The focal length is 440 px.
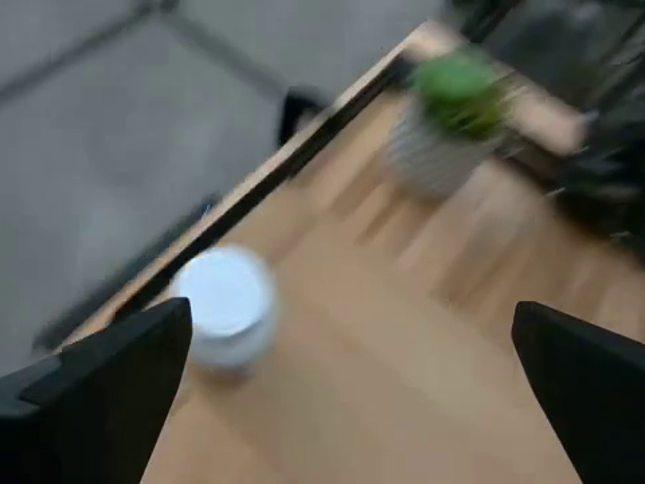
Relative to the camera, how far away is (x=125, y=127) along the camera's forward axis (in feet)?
5.247

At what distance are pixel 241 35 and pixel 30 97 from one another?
87.1 centimetres

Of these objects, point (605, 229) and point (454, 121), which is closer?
point (454, 121)

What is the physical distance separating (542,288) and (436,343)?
0.922 ft

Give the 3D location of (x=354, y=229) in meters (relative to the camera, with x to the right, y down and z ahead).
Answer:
(0.042, -0.017, 0.586)

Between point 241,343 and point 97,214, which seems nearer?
point 241,343

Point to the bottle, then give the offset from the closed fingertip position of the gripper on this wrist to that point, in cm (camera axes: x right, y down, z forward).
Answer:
(226, 308), offset (-6.1, 1.5, 12.0)

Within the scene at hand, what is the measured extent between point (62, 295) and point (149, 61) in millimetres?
1015

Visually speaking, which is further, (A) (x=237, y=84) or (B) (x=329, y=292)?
(A) (x=237, y=84)

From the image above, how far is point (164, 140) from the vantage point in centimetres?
160.1

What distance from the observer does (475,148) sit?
0.529m

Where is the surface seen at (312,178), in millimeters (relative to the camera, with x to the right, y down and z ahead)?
(-14, -89, 610)

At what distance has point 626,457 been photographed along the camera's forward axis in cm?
7.3

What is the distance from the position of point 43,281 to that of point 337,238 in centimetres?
123.6

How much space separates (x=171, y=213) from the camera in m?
1.474

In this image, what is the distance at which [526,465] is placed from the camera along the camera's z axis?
1.162ft

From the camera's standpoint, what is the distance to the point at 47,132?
5.030ft

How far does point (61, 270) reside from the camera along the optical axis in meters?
1.319
